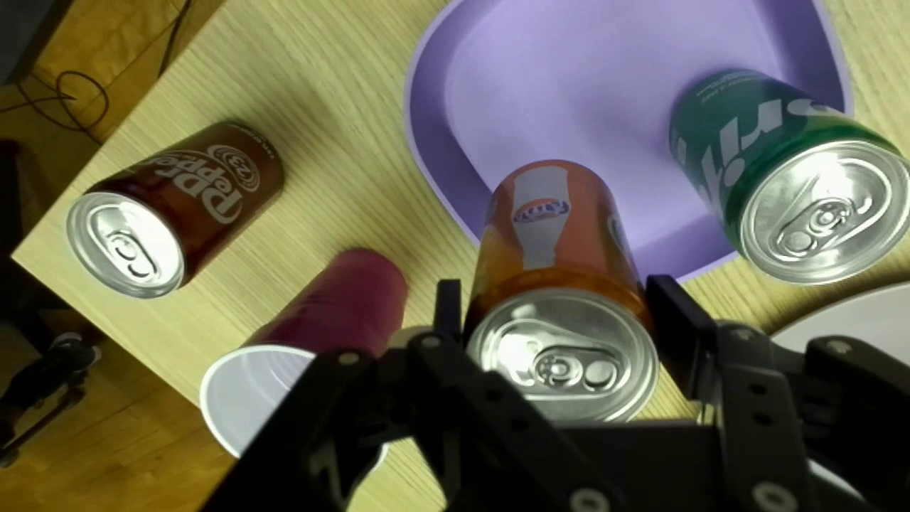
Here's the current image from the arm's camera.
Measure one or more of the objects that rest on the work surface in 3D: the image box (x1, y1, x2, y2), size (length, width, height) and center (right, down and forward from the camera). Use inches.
- brown Dr Pepper can: [67, 122, 284, 298]; [2.2, 2.0, 4.1]; [-5.2, -1.2, 10.6] in

